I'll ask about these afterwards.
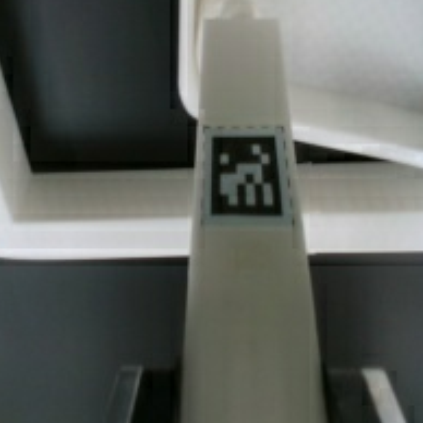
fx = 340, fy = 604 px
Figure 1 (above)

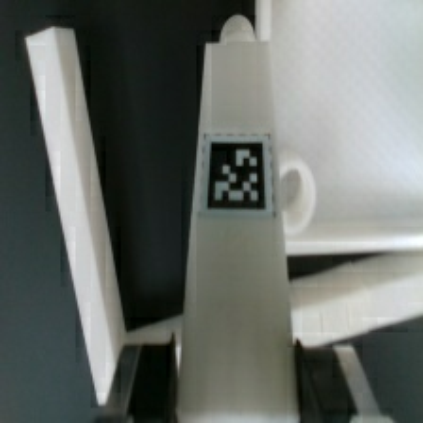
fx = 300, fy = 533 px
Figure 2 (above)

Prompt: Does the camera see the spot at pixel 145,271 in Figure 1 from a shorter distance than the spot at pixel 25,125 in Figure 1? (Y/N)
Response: N.

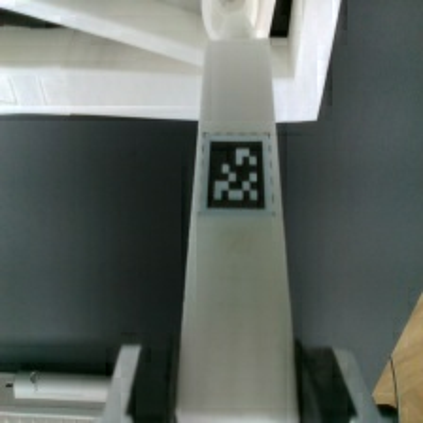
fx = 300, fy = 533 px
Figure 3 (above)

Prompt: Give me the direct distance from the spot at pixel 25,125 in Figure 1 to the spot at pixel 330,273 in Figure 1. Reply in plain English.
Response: I get 23.8 cm.

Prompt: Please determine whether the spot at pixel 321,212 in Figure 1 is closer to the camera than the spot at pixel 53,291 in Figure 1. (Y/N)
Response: Y.

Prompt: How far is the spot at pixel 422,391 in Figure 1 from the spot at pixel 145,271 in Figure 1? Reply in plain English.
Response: Roughly 28.4 cm.

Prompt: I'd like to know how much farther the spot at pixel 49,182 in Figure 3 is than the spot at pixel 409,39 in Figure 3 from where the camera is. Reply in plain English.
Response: My estimate is 6.0 cm.

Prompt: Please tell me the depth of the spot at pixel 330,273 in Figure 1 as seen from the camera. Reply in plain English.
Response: 28.4 cm.

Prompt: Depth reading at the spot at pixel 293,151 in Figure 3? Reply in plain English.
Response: Close to 26.2 cm.

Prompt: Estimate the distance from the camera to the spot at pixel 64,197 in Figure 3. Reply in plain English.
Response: Close to 28.6 cm.

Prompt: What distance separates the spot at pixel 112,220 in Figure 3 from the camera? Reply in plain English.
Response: The depth is 29.9 cm.

